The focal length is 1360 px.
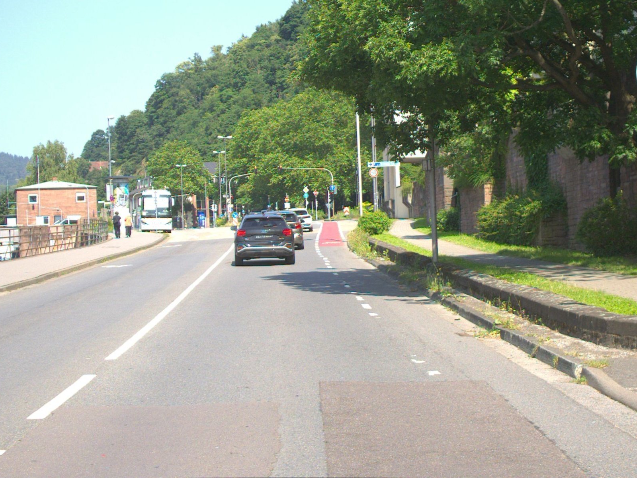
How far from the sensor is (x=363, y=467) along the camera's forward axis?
826 cm

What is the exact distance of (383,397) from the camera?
11.4 m

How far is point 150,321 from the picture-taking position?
2013 cm

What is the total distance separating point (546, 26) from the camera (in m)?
25.5

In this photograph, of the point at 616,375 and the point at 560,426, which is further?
the point at 616,375

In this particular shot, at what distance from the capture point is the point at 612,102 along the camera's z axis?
2774 centimetres

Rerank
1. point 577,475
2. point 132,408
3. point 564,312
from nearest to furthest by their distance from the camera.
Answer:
point 577,475 → point 132,408 → point 564,312

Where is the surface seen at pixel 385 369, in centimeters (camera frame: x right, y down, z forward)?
(67, 128, 1358)

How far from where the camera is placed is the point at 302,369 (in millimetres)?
13459

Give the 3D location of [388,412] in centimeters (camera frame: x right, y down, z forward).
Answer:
(54, 132, 1050)

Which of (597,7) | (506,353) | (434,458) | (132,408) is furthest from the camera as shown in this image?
(597,7)

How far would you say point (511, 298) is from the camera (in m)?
19.9

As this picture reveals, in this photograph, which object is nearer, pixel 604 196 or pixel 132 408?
pixel 132 408

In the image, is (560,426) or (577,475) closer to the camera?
(577,475)

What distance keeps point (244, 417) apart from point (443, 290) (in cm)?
1444

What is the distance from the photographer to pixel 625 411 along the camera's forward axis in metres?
10.7

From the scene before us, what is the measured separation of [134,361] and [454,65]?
935 cm

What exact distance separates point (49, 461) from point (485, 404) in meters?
3.86

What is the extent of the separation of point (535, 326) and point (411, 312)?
4074 millimetres

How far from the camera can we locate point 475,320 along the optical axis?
64.0 ft

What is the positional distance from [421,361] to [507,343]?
2004 mm

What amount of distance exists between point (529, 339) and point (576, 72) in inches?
559

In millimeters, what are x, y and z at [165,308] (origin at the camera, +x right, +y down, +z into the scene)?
(-2562, 1155, 22736)
